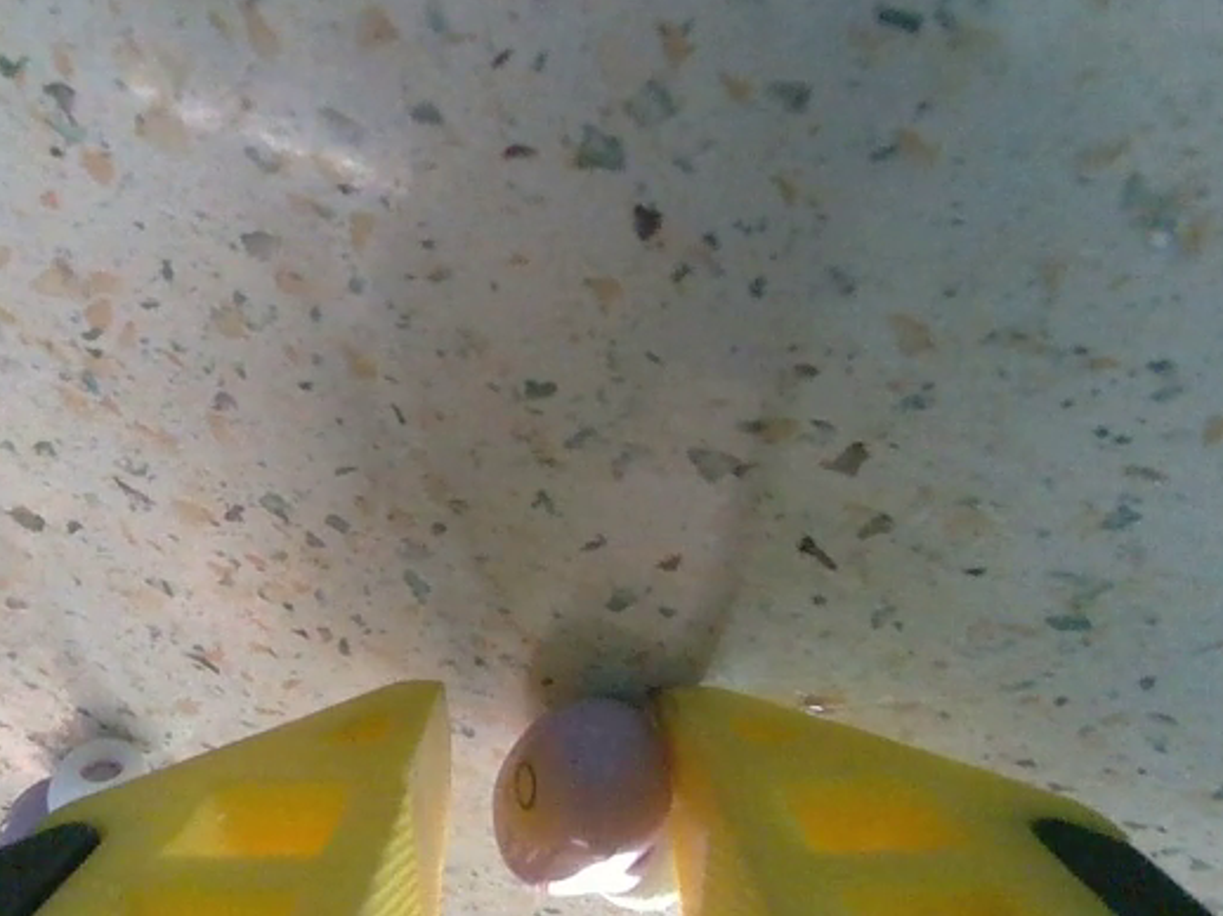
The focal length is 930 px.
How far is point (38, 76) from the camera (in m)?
0.064
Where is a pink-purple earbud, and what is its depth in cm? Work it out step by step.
Pixel: (577, 787)
Edges: (580, 700), (583, 893)
Size in pixels = √((583 − 580)² + (893 − 700)²) = 193 px
Real size ≈ 1.8 cm
Depth = focal length × real size ÷ size in pixels = 930 × 1.8 ÷ 193 = 8.7 cm
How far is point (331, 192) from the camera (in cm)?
6.5
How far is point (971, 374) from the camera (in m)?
0.063
